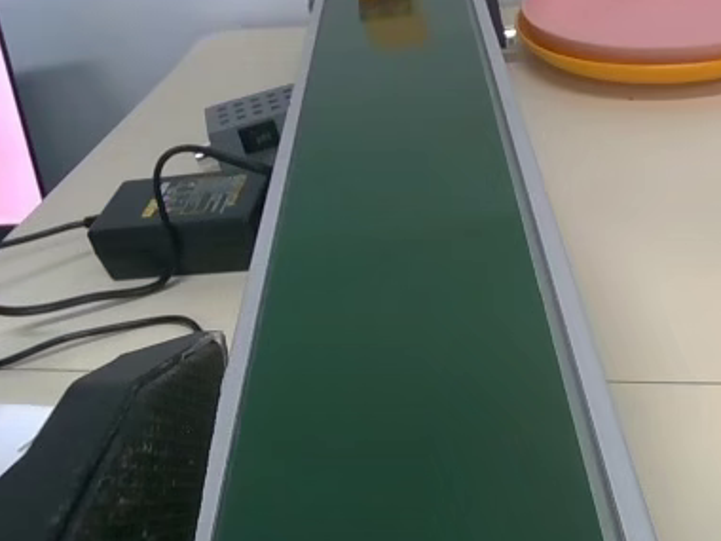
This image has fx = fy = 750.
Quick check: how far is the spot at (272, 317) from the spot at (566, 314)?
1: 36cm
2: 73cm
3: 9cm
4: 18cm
3: 9cm
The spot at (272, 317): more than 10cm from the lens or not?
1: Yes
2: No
1: Yes
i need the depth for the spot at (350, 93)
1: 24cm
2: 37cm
2: 37cm
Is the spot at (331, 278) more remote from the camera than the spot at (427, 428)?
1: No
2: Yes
2: Yes
